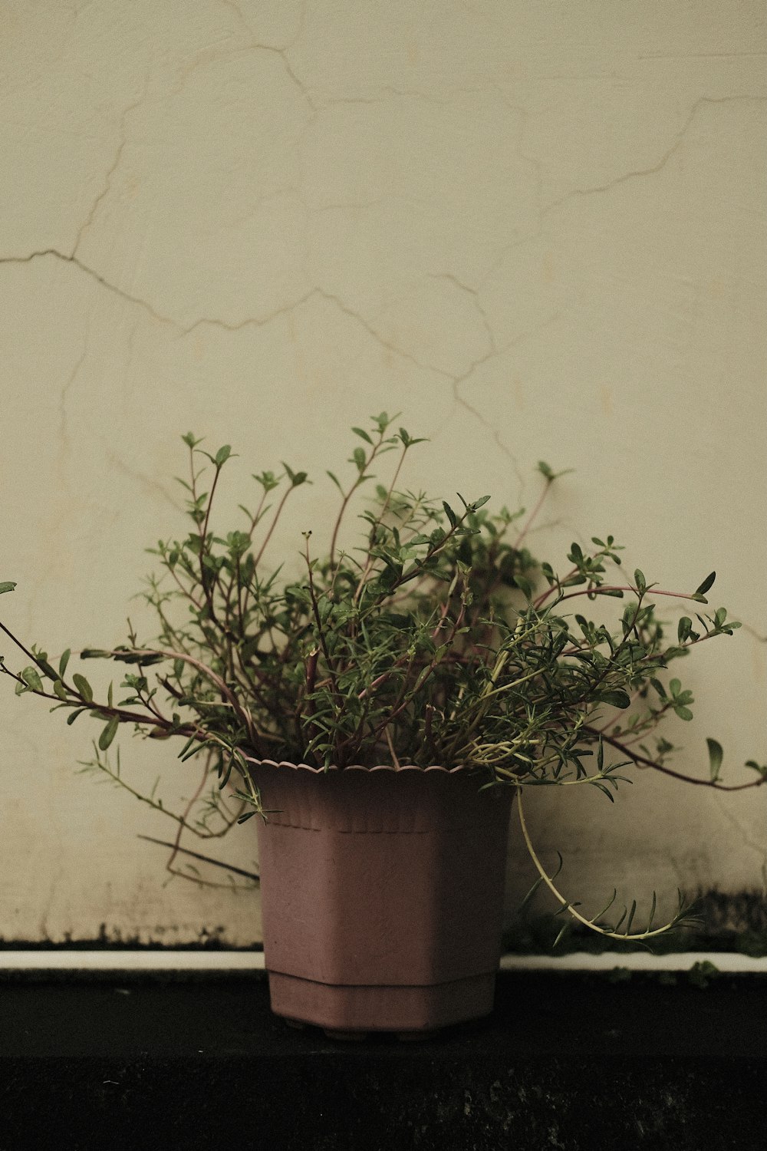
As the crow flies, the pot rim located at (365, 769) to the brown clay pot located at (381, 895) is 0.088 metres.
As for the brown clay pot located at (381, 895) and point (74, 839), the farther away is point (74, 839).
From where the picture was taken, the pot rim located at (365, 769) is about 0.884 metres away.
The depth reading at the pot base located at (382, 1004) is 0.904 metres.
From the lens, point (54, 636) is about 1.076 metres away.
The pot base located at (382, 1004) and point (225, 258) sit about 0.599 metres from each other.
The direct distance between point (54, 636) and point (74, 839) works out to 0.165 metres.
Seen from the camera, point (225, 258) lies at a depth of 1.089 metres.
